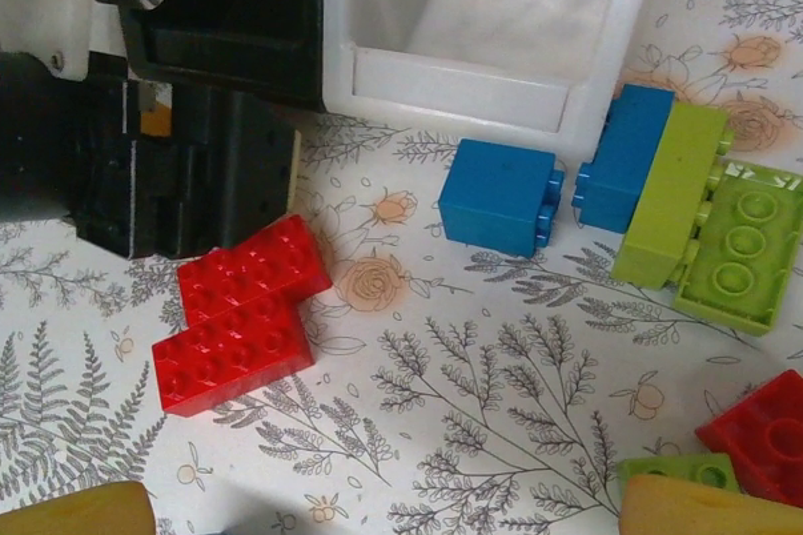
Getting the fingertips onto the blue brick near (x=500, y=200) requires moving 5 cm right, 2 cm up and 13 cm forward.
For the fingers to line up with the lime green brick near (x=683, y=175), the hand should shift 11 cm right.
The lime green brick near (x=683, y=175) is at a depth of 18 cm.
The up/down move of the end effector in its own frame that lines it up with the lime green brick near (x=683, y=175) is 4 cm up.
